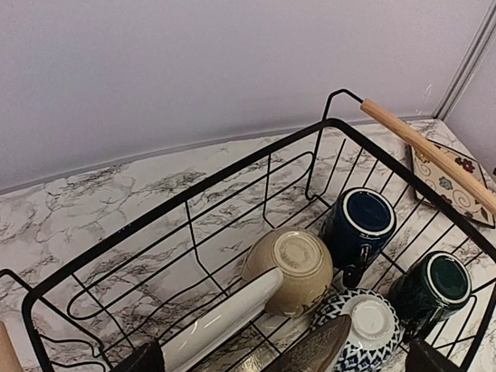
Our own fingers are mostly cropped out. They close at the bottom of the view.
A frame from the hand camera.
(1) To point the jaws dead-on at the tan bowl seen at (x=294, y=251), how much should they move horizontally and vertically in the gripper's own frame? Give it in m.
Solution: 0.014 metres right, 0.106 metres down.
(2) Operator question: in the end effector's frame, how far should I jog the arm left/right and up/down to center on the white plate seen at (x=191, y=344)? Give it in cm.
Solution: 5.7 centimetres left, 6.5 centimetres down.
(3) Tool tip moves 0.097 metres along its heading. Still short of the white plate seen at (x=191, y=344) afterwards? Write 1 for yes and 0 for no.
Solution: 0
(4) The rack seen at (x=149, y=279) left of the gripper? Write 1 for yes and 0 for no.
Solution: 1
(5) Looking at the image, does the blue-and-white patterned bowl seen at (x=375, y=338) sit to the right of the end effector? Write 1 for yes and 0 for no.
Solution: 1
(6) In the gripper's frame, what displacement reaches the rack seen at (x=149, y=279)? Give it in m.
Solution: 0.179 metres left, 0.163 metres down, 0.238 metres forward.
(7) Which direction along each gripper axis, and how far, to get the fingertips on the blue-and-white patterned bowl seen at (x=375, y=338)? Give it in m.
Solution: 0.101 metres right, 0.172 metres down, 0.150 metres forward.
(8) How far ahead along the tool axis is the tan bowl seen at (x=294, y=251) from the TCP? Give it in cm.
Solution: 22.9 centimetres.
